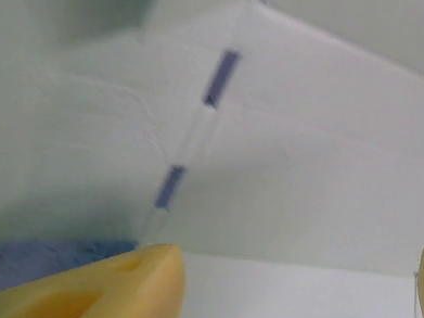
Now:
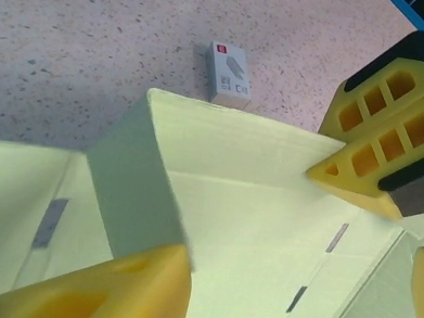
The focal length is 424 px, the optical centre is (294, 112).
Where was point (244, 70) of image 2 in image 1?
hidden
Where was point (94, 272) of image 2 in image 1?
on the gripper
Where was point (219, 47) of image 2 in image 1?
out of view
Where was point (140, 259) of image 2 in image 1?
on the gripper
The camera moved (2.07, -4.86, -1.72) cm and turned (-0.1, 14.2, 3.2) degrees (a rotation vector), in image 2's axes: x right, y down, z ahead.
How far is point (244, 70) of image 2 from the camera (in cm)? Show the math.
In image 1: hidden, so can't triangulate
Estimated depth: about 35.5 cm
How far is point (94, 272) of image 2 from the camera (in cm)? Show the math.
In image 1: it moves with the camera, so can't triangulate
Estimated depth: about 7.5 cm
